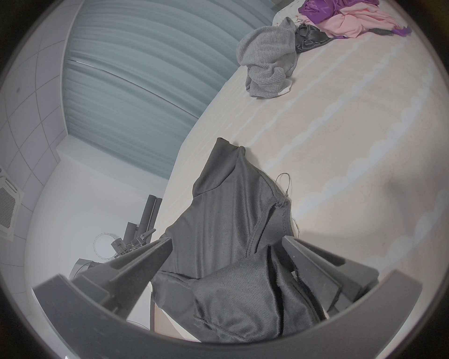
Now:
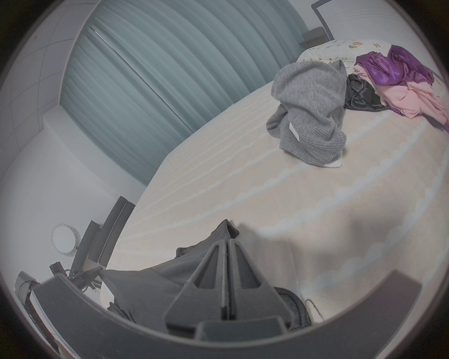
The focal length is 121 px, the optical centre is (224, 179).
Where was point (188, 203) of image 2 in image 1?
[203, 161]
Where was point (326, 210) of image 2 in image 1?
[279, 117]
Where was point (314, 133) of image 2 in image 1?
[262, 76]
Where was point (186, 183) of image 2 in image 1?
[200, 151]
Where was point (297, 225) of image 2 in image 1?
[263, 133]
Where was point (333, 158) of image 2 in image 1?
[281, 86]
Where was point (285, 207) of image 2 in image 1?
[256, 128]
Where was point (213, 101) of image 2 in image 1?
[211, 85]
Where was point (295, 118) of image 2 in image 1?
[251, 72]
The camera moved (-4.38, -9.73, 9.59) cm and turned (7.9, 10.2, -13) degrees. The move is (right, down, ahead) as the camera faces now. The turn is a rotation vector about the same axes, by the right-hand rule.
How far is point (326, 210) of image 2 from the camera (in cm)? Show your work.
Match in image 1: (279, 117)
Lens distortion: too large to triangulate
Depth ~ 11.6 cm
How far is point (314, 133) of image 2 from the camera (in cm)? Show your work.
Match in image 1: (262, 76)
Lens distortion: too large to triangulate
Depth ~ 13.6 cm
